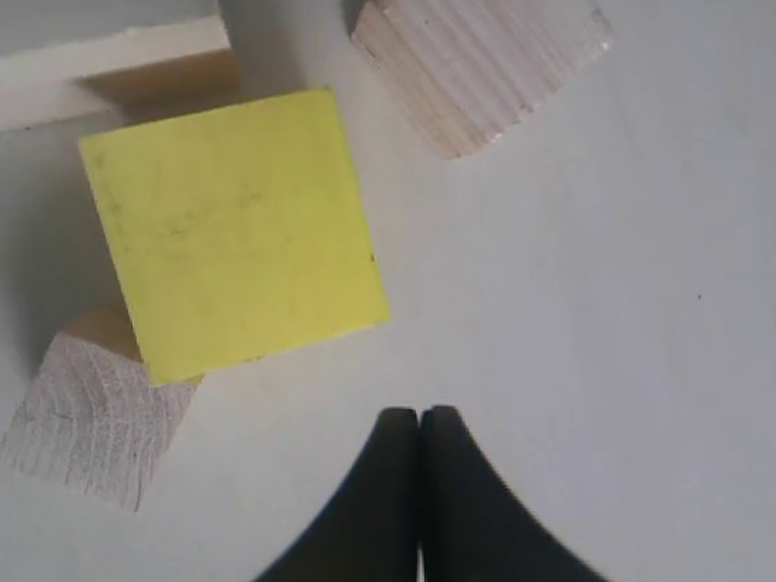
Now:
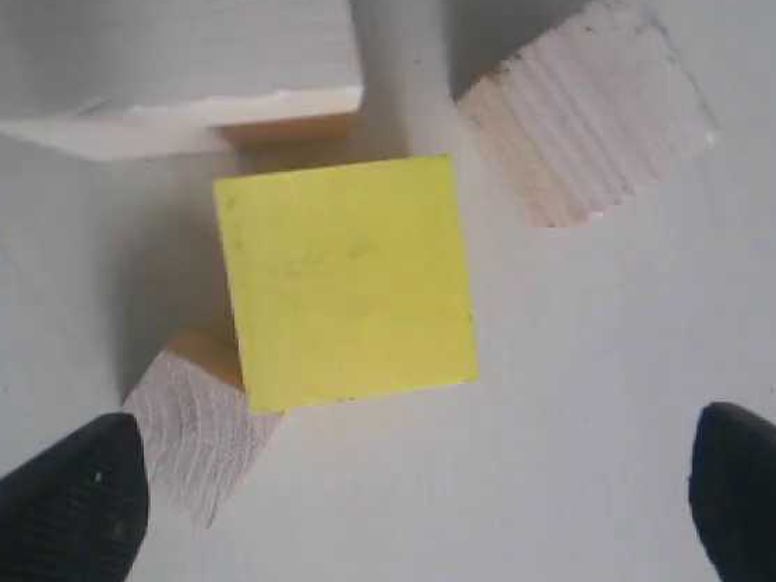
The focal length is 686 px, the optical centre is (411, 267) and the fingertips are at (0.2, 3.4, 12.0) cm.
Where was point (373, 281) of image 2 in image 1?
[265, 231]
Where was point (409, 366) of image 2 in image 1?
[314, 316]
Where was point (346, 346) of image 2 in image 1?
[245, 304]
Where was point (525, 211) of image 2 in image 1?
[431, 142]
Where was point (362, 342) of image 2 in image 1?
[261, 297]
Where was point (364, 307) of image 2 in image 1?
[259, 260]
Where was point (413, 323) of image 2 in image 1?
[313, 270]
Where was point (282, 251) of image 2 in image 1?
[163, 209]
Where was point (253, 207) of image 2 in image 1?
[124, 163]
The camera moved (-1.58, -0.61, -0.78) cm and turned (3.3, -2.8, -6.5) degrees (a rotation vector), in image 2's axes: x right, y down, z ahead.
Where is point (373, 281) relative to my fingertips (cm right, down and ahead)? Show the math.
Match in image 1: (265, 231)
Lens distortion: small
Without the rotation = (265, 231) rotated by (-3.3, 2.8, 6.5) degrees = (303, 256)
Disparity in x = 303 - 373 = -70 px
Pixels from centre = 303 - 411 = -108 px
Depth = (focal length × move right - pixels from centre × move ahead) / disparity = (686 × (-1.58) - (-108) × (-0.78)) / (-70) = (-1083.88 - 84.24) / (-70) = -1168.12 / (-70) = 16.7 cm
Right of the camera = (x - centre x) × depth / focal length = (373 - 411) × 16.7 / 686 = -0.9 cm
Down from the camera = (y - centre y) × depth / focal length = (281 - 267) × 16.7 / 686 = 0.3 cm
Offset = (right, down, depth) - fingertips = (-0.9, 0.3, 16.7) - (0.2, 3.4, 12.0) = (-1.1, -3.1, 4.7) cm
Is that point where the fingertips would close? no
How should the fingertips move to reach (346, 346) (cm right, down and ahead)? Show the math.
Match in image 1: (245, 304)
Lens distortion: small
Without the rotation = (245, 304) rotated by (-3.3, 2.8, 6.5) degrees = (274, 326)
Disparity in x = 274 - 346 = -72 px
Pixels from centre = 274 - 411 = -137 px
Depth = (focal length × move right - pixels from centre × move ahead) / disparity = (686 × (-1.58) - (-137) × (-0.78)) / (-72) = (-1083.88 - 106.86) / (-72) = -1190.74 / (-72) = 16.5 cm
Right of the camera = (x - centre x) × depth / focal length = (346 - 411) × 16.5 / 686 = -1.6 cm
Down from the camera = (y - centre y) × depth / focal length = (346 - 267) × 16.5 / 686 = 1.9 cm
Offset = (right, down, depth) - fingertips = (-1.6, 1.9, 16.5) - (0.2, 3.4, 12.0) = (-1.8, -1.5, 4.5) cm
Is that point where the fingertips would close? no
